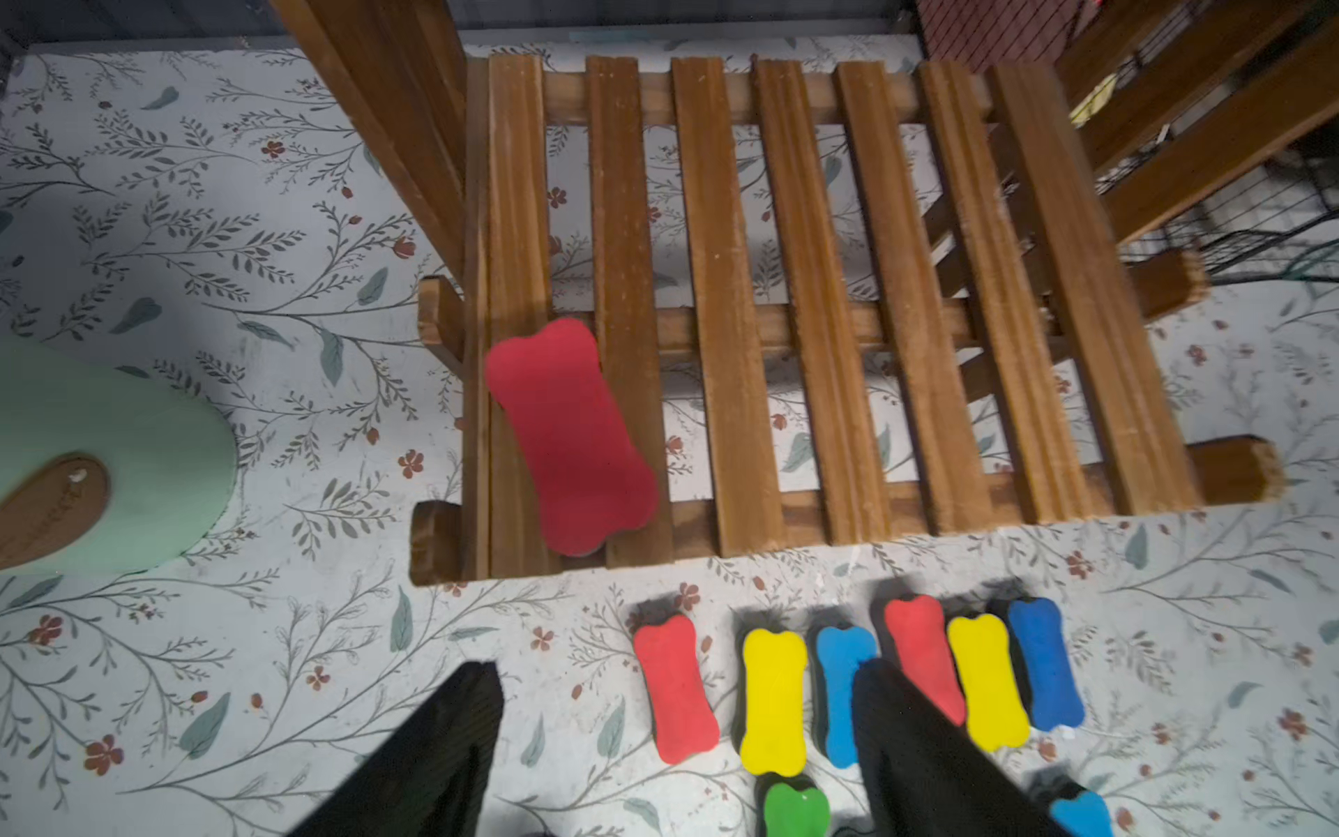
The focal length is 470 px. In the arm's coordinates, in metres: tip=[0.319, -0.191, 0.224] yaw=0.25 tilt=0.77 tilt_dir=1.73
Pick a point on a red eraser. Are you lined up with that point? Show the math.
Red eraser: pixel (593, 478)
Spot straight below the gripper: (640, 606)
Gap right in the picture ≈ -0.021 m
Gap up in the picture ≈ 0.047 m
Picture right, in the arm's axes = (cos(yaw), sin(yaw)) = (cos(0.25), sin(0.25)) = (0.969, 0.247)
Picture up, in the arm's axes = (-sin(yaw), cos(yaw)) = (-0.247, 0.969)
Move = gap right × picture right + gap up × picture up = -0.021 × (0.969, 0.247) + 0.047 × (-0.247, 0.969) = (-0.032, 0.040) m
New position = tip + move = (0.319, -0.191) + (-0.032, 0.040) = (0.287, -0.151) m
Length of the move = √((-0.032)² + 0.040²) = 0.051 m
Lined up (within 0.02 m)? 0.051 ≥ 0.02, so no
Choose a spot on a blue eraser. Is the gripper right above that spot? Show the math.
Blue eraser: pixel (848, 646)
Spot straight below the gripper: (640, 606)
Gap right in the picture ≈ 0.126 m
Gap up in the picture ≈ -0.022 m
Picture right, in the arm's axes = (cos(yaw), sin(yaw)) = (cos(0.25), sin(0.25)) = (0.969, 0.247)
Picture up, in the arm's axes = (-sin(yaw), cos(yaw)) = (-0.247, 0.969)
Move = gap right × picture right + gap up × picture up = 0.126 × (0.969, 0.247) + (-0.022) × (-0.247, 0.969) = (0.128, 0.010) m
New position = tip + move = (0.319, -0.191) + (0.128, 0.010) = (0.447, -0.181) m
Length of the move = √(0.128² + 0.010²) = 0.128 m
Lined up (within 0.02 m)? 0.128 ≥ 0.02, so no
